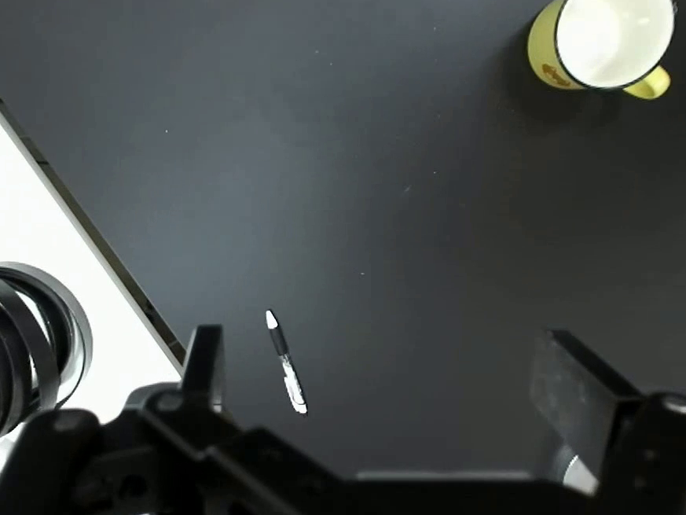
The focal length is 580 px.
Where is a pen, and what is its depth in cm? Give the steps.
Pixel: (292, 386)
Endpoints: (269, 309), (302, 415)
Size in the image = √((302 − 269)² + (415 − 309)²) = 111 px
Physical size ≈ 13.4 cm
Distance from the camera = focal length × physical size / size in the image = 580 × 13.4 / 111 = 70.0 cm
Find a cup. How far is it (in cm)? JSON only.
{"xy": [600, 36], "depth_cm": 47.3}
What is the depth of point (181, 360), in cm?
72.1
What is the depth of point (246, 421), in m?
0.690
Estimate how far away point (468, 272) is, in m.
0.623
